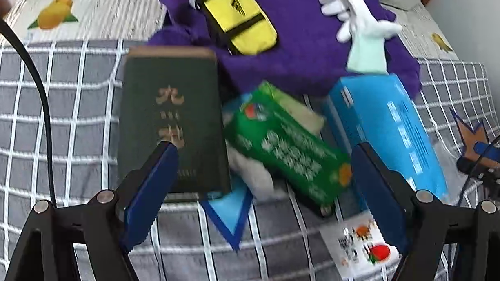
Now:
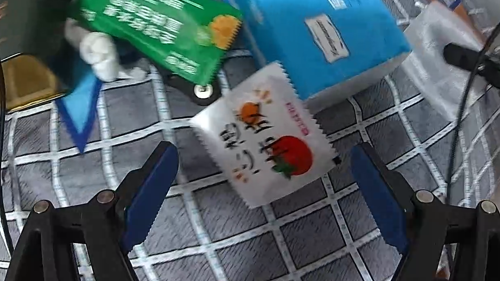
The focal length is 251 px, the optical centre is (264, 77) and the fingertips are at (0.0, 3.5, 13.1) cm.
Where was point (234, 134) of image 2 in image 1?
[349, 241]
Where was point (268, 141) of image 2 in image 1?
[369, 245]
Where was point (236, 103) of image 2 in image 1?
[355, 225]
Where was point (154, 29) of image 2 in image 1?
[301, 167]
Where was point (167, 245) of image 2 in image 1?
out of view
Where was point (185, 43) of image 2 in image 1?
[322, 180]
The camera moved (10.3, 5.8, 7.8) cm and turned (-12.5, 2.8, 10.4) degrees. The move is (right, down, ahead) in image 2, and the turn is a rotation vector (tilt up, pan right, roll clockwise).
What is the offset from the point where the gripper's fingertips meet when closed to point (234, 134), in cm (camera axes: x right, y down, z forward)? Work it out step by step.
Match in image 1: (349, 241)
Lens distortion: too large to triangulate
Estimated depth ≈ 13.1 cm
Right of the camera = (x - centre x) × depth / focal length = (234 - 264) × 13.1 / 251 = -1.6 cm
Down from the camera = (y - centre y) × depth / focal length = (134 - 77) × 13.1 / 251 = 3.0 cm
Offset = (right, down, depth) - fingertips = (-1.6, 3.0, 13.1) - (0.0, 3.5, 13.1) = (-1.6, -0.5, 0.0) cm
Between the fingers? yes
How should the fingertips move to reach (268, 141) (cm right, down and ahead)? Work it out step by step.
Match in image 1: (369, 245)
Lens distortion: too large to triangulate
Estimated depth ≈ 12.4 cm
Right of the camera = (x - centre x) × depth / focal length = (268 - 264) × 12.4 / 251 = 0.2 cm
Down from the camera = (y - centre y) × depth / focal length = (141 - 77) × 12.4 / 251 = 3.2 cm
Offset = (right, down, depth) - fingertips = (0.2, 3.2, 12.4) - (0.0, 3.5, 13.1) = (0.2, -0.3, -0.7) cm
Between the fingers? yes
